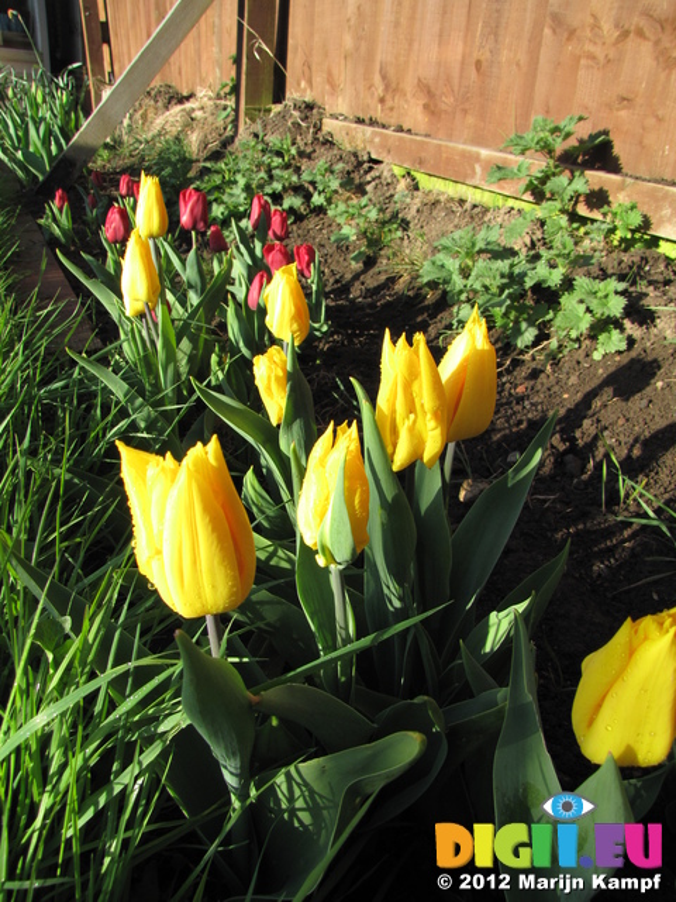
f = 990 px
Input: For this image, determine the depth of the green tulip leaf at <386, 550>.
Output: Along the camera's viewing axis, the green tulip leaf at <386, 550> is 46.8 cm out.
Input: From this vantage point, how far off is the yellow tulip at <189, 529>?
Output: The yellow tulip at <189, 529> is at a depth of 36.8 cm.
Input: Is the tulip stem at <341, 630> nearer than 70 cm to the camera or not?
Output: yes
Input: What distance separates the spot at <182, 499> from the camera?
Output: The estimated depth of the spot at <182, 499> from the camera is 36.6 cm.
